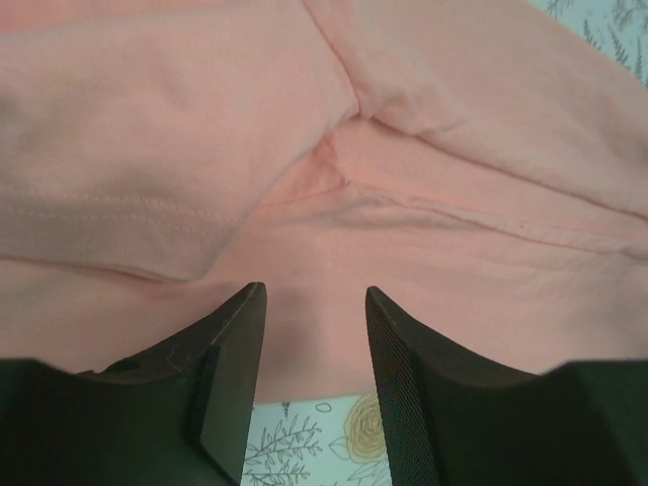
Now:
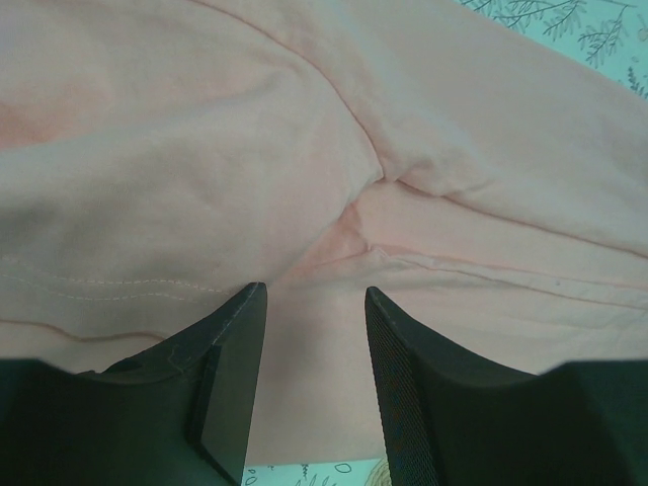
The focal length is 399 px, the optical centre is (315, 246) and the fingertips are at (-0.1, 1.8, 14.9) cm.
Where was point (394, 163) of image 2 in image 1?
[369, 97]
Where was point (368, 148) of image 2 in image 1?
[343, 79]
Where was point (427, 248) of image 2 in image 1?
[401, 186]
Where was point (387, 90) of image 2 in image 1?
[362, 23]
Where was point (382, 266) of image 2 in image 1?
[359, 201]
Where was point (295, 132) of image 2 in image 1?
[270, 50]
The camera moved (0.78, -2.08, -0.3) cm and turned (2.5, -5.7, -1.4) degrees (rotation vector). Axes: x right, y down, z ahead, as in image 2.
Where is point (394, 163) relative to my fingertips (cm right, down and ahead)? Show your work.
In image 1: (369, 97)
Lens distortion: small
Corrected for the turn = (369, 97) rotated by (-2.5, 5.7, 1.4) degrees = (412, 116)
Parallax in y = 116 - 163 = -47 px
Pixels from centre = 116 - 246 = -130 px
Depth = (focal length × move down - pixels from centre × move ahead) / parallax = (399 × (-2.08) - (-130) × (-0.3)) / (-47) = (-829.92 - 39) / (-47) = -868.92 / (-47) = 18.5 cm
Right of the camera = (x - centre x) × depth / focal length = (394 - 315) × 18.5 / 399 = 3.7 cm
Down from the camera = (y - centre y) × depth / focal length = (163 - 246) × 18.5 / 399 = -3.8 cm
Offset = (right, down, depth) - fingertips = (3.7, -3.8, 18.5) - (-0.1, 1.8, 14.9) = (3.8, -5.6, 3.6) cm
Between the fingers? no
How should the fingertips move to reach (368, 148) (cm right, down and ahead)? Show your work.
In image 1: (343, 79)
Lens distortion: small
Corrected for the turn = (343, 79) rotated by (-2.5, 5.7, 1.4) degrees = (386, 98)
Parallax in y = 98 - 148 = -50 px
Pixels from centre = 98 - 246 = -148 px
Depth = (focal length × move down - pixels from centre × move ahead) / parallax = (399 × (-2.08) - (-148) × (-0.3)) / (-50) = (-829.92 - 44.4) / (-50) = -874.32 / (-50) = 17.5 cm
Right of the camera = (x - centre x) × depth / focal length = (368 - 315) × 17.5 / 399 = 2.3 cm
Down from the camera = (y - centre y) × depth / focal length = (148 - 246) × 17.5 / 399 = -4.3 cm
Offset = (right, down, depth) - fingertips = (2.3, -4.3, 17.5) - (-0.1, 1.8, 14.9) = (2.4, -6.1, 2.6) cm
Between the fingers? no
